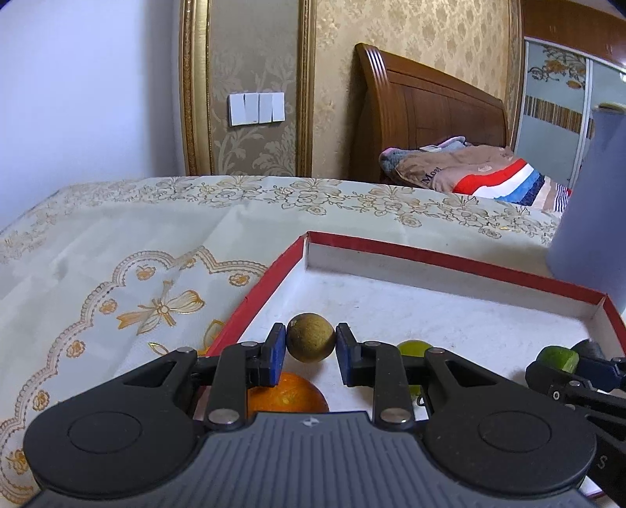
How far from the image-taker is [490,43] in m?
1.412

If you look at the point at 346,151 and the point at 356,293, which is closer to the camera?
the point at 356,293

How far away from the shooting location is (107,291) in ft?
0.723

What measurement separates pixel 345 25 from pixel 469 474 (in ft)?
3.840

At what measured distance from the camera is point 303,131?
0.867 meters

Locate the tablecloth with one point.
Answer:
[117, 274]

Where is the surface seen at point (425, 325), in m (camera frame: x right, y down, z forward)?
(0.086, 0.049, 0.204)

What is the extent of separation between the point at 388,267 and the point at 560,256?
0.242 meters

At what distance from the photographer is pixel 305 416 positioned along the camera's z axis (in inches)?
2.39

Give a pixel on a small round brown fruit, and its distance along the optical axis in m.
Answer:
(311, 343), 0.139 m

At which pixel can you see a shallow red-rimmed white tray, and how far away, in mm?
(462, 266), 223 mm

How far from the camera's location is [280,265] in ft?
0.693

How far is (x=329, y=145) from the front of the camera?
99.9cm

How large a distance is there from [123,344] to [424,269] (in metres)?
0.244

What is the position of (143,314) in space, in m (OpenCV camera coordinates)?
(-0.133, 0.044, 0.204)

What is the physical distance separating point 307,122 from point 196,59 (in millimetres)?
407

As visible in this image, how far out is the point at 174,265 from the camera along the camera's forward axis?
260 mm

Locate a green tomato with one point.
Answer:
(415,349)

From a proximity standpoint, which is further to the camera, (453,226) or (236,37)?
(236,37)

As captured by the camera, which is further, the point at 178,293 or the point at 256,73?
the point at 256,73

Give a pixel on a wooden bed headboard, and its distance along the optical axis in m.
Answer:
[427,117], 1.124 m

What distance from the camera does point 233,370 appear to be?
8.1 cm
